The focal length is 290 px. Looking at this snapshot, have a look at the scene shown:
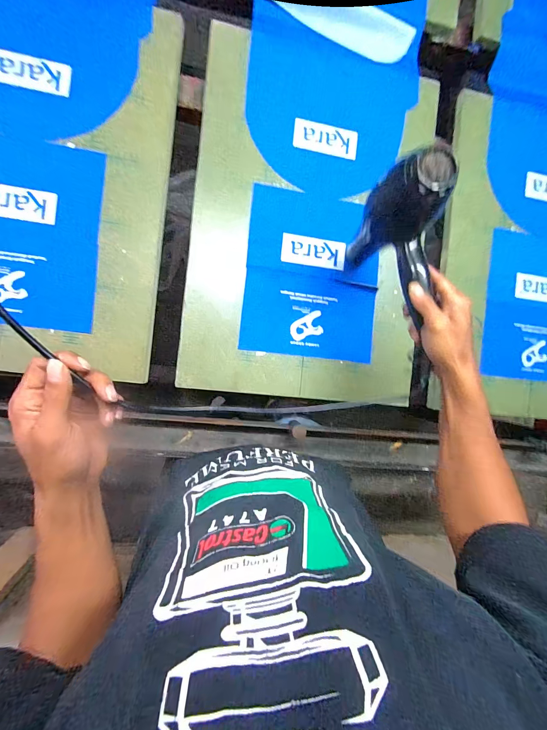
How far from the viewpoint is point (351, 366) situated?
1.852ft

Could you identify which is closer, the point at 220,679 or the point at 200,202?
the point at 220,679

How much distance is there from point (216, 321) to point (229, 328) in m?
0.026

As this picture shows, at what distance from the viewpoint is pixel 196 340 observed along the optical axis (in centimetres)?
51.7

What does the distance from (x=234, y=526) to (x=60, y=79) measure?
28.77 inches

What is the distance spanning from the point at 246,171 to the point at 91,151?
0.262 metres

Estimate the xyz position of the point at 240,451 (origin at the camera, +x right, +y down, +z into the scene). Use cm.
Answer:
(-4.7, 12.2, 41.5)

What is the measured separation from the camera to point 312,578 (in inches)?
8.54

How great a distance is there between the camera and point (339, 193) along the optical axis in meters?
0.553

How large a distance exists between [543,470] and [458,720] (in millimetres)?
548

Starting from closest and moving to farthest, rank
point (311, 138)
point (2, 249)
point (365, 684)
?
1. point (365, 684)
2. point (2, 249)
3. point (311, 138)

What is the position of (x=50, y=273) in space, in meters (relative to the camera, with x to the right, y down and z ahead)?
(-0.377, -0.154, 0.499)

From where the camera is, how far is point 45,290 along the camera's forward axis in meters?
0.499

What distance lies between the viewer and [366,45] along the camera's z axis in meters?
0.564

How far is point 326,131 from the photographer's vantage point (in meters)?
0.549

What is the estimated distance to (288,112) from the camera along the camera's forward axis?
0.551 m

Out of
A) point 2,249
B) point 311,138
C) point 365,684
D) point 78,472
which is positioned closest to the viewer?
point 365,684

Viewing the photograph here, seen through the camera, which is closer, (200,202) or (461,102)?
(200,202)

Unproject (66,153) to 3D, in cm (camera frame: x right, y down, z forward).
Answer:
(-34.7, -35.6, 49.5)

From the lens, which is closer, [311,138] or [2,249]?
[2,249]

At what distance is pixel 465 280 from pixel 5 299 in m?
0.822

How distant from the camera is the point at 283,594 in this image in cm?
20.8

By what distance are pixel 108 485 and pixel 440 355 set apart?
19.94 inches
